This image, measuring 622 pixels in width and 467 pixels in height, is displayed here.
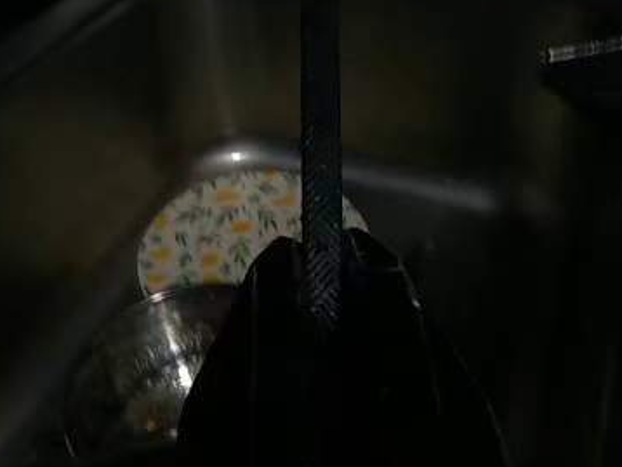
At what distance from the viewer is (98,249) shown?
1.702 feet

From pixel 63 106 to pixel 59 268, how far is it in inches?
4.43

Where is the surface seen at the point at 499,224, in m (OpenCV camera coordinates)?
(0.141, -0.008, 0.542)

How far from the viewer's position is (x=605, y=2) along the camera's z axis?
0.456m

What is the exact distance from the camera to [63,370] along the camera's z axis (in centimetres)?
46.3

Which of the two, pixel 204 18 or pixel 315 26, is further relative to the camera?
pixel 204 18

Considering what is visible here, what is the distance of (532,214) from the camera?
538 mm

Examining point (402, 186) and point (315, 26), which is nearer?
point (315, 26)

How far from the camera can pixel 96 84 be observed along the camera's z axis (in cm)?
48.2

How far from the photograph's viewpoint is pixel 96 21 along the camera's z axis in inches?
18.62

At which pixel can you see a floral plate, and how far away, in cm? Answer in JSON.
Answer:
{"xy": [226, 231], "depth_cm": 56.8}

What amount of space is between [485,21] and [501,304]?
19.7cm

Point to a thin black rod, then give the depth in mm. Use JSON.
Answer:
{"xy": [318, 75], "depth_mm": 95}

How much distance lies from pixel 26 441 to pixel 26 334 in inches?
2.79

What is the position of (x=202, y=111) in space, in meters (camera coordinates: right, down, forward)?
(-0.089, -0.100, 0.569)

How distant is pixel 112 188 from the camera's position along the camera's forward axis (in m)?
0.520

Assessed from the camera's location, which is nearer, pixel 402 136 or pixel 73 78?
pixel 73 78

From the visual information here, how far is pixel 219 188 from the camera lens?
0.596 metres

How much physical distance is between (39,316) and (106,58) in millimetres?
185
